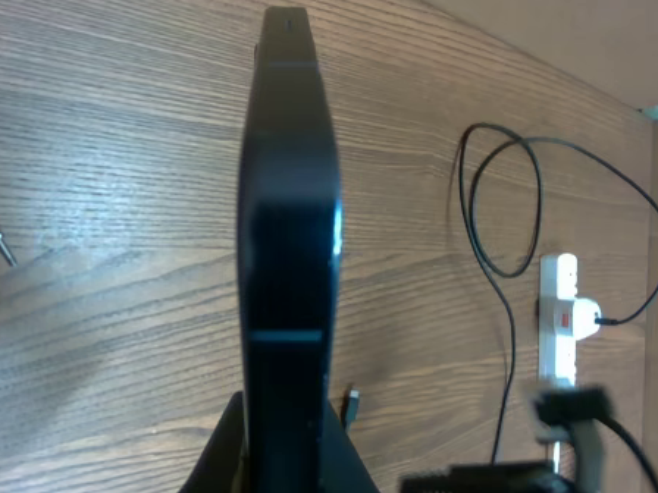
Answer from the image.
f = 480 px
[request] Of the surface at (357, 470) and the surface at (561, 373), which has the smaller depth?
[reply] The surface at (357, 470)
[request] I want the one farther from the camera, the surface at (338, 352) or the surface at (470, 251).
[reply] The surface at (470, 251)
[request] What is the depth value of the surface at (356, 393)? Report lengths in millimeters.
[reply] 436 mm
[request] Find the distance between the surface at (394, 264) and the camera. Report lengths in millimeters.
[reply] 468 mm
[request] Say the depth of the surface at (384, 462). Report lengths in millimeters.
[reply] 465 mm
[request] What is the true 3D distance from the surface at (357, 470) to the surface at (384, 462)? Report lengths in millimeters.
[reply] 440 mm
[request] What is the Euclidean distance between the surface at (561, 373) and the surface at (338, 352)? Report lengths in millimeters.
[reply] 382 mm
